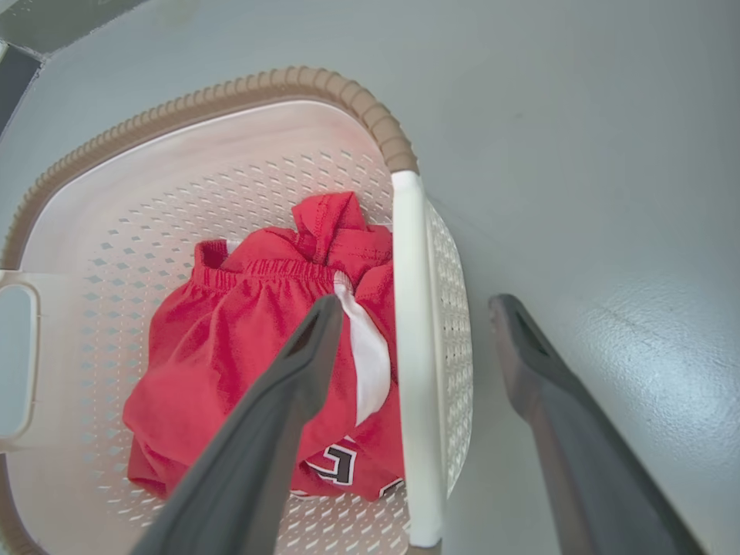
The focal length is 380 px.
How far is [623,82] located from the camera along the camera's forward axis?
20.5 cm

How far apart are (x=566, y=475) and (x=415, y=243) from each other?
6.7 cm

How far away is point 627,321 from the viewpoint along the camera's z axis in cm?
19.0

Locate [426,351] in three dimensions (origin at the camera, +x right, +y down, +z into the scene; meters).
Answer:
(0.016, 0.020, 0.103)

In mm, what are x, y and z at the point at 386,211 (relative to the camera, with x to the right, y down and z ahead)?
(11, -40, 227)

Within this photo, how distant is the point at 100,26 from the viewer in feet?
1.51

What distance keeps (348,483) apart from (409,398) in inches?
5.29

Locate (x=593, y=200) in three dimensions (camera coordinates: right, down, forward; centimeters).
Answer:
(12.9, -4.5, 20.7)

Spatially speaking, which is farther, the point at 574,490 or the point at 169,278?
the point at 169,278

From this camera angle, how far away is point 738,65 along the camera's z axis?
7.11 inches

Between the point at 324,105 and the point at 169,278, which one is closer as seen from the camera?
the point at 324,105

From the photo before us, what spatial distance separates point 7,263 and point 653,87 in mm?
375

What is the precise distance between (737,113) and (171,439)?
347mm

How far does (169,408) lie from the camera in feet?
0.69

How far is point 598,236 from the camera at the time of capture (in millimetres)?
204

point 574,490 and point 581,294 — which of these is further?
point 581,294

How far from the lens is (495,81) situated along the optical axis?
24.1 cm

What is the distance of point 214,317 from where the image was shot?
0.21 metres

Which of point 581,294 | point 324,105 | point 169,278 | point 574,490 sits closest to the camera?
point 574,490

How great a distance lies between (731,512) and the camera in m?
0.16

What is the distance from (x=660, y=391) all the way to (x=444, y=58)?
0.25 m

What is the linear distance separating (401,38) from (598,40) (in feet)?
0.44

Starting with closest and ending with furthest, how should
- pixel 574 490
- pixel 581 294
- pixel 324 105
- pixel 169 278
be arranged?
pixel 574 490
pixel 324 105
pixel 581 294
pixel 169 278
